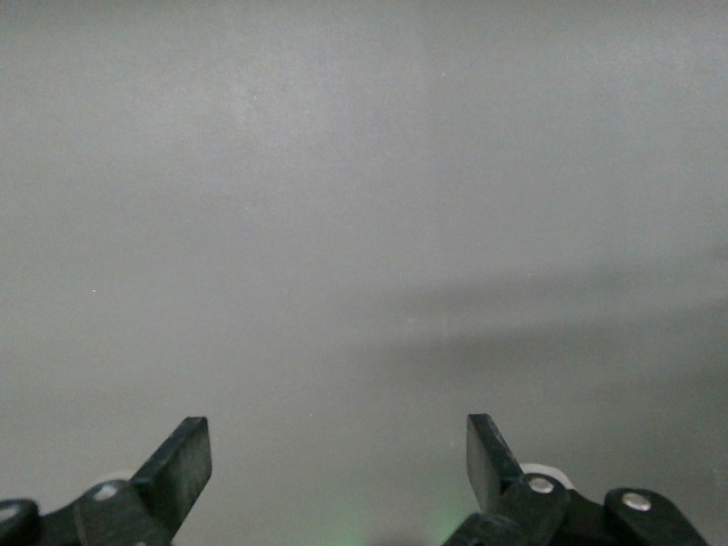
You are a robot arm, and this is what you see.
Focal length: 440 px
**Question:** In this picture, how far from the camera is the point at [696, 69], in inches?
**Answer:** 19.5 in.

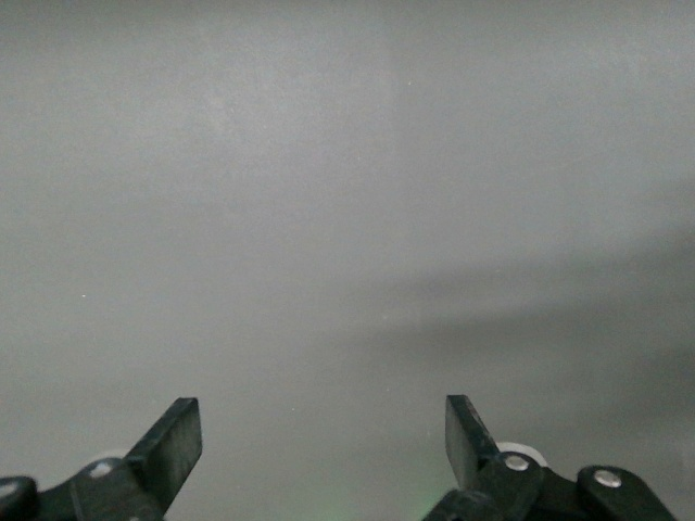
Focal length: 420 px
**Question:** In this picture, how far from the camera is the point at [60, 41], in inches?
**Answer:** 19.5 in.

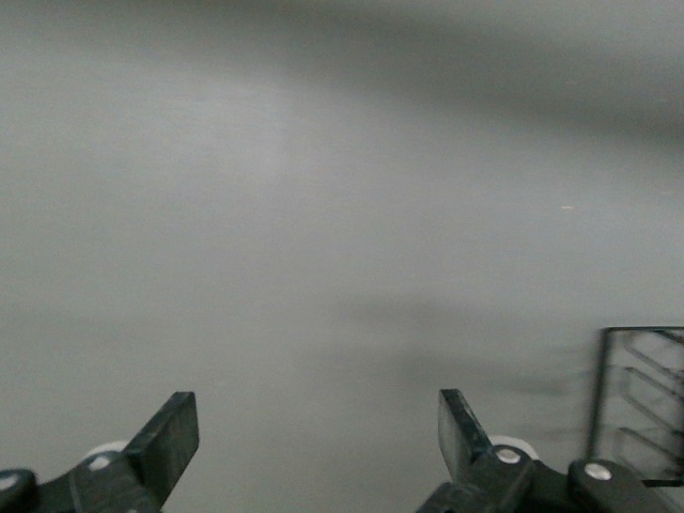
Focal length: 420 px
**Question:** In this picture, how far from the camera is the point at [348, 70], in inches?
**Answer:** 19.5 in.

